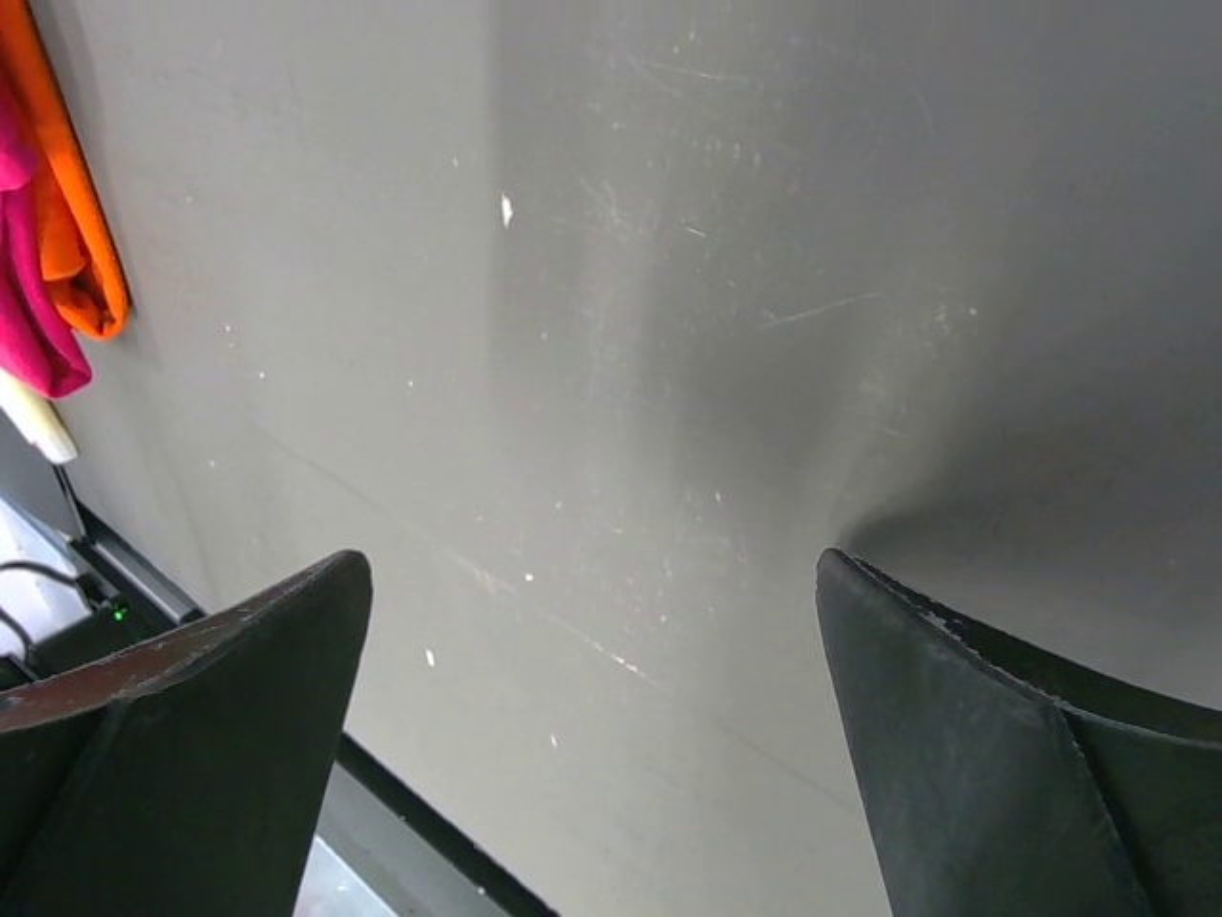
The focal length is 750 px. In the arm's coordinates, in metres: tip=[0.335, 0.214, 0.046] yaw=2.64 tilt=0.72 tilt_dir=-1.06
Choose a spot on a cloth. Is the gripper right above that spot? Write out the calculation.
Cloth: at (79, 258)
Where the gripper would land: (679, 496)
Offset right in the picture ≈ -0.265 m
Offset up in the picture ≈ 0.015 m
Picture right, in the arm's axes = (cos(yaw), sin(yaw)) = (cos(2.64), sin(2.64)) = (-0.877, 0.481)
Picture up, in the arm's axes = (-sin(yaw), cos(yaw)) = (-0.481, -0.877)
Move = offset right * picture right + offset up * picture up = -0.265 * (-0.877, 0.481) + 0.015 * (-0.481, -0.877) = (0.225, -0.141) m
New position = tip + move = (0.335, 0.214) + (0.225, -0.141) = (0.560, 0.073) m
Length of the move = sqrt(0.225^2 + (-0.141)^2) = 0.266 m
Lined up (within 0.02 m)? 0.266 >= 0.02, so no
